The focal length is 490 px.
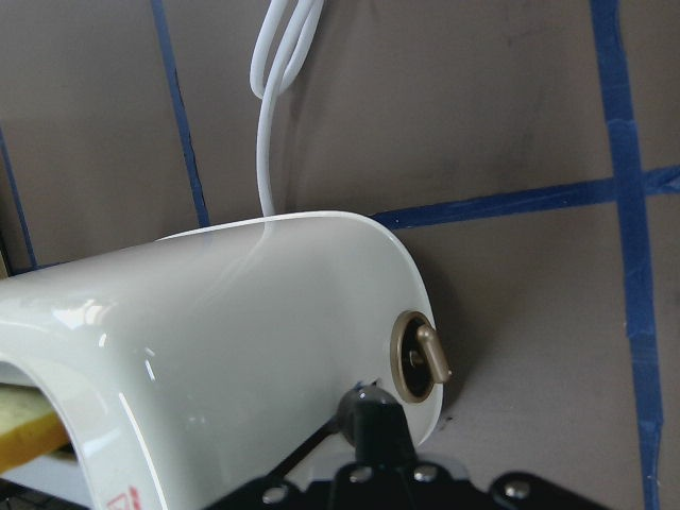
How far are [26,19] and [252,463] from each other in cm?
41.9

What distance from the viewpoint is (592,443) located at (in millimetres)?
225

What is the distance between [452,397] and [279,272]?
0.437ft

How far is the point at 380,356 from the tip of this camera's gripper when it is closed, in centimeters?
4.0

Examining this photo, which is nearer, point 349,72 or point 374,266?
point 374,266

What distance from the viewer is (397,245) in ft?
0.778

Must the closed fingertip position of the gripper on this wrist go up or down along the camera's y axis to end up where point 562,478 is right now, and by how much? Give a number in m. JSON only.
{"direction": "down", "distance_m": 0.050}

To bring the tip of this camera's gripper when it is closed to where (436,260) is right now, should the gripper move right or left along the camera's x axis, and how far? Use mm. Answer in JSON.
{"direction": "right", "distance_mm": 35}

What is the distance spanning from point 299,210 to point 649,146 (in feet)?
0.569

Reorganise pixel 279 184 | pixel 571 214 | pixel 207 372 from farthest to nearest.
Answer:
pixel 279 184 > pixel 571 214 > pixel 207 372

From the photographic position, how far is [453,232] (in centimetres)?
23.9

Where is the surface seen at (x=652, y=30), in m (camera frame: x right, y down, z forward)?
(0.115, -0.083, 0.182)

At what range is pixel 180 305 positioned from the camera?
14.5cm

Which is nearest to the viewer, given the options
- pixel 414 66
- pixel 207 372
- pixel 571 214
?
pixel 207 372

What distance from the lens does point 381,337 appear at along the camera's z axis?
19.9 cm

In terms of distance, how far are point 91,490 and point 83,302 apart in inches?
2.22

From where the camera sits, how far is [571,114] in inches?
7.96

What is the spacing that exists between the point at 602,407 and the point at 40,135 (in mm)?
449

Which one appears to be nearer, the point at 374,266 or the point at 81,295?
the point at 81,295

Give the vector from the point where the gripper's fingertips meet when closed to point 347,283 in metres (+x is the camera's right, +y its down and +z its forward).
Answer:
(-0.009, -0.046, 0.037)

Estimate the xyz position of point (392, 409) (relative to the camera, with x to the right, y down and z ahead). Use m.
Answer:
(0.015, 0.047, 0.150)

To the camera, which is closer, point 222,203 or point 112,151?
point 222,203

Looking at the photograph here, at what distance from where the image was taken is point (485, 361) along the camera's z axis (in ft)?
0.803

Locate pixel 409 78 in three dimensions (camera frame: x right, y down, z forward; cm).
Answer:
(3.2, -8.4, 23.5)

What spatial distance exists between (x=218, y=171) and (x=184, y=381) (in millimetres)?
203

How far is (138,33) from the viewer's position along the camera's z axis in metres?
0.325

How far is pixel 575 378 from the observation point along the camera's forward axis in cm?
22.3
